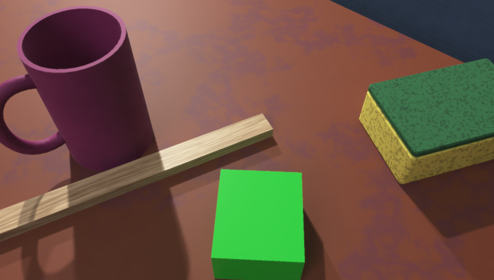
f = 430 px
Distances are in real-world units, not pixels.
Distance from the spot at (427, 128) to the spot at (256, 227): 14.3 centimetres
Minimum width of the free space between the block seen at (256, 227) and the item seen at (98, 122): 7.4 centimetres
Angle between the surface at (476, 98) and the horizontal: 0°
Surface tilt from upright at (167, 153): 90°
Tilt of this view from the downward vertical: 39°
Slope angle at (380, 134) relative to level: 90°
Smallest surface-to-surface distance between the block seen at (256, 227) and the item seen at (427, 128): 7.7 centimetres
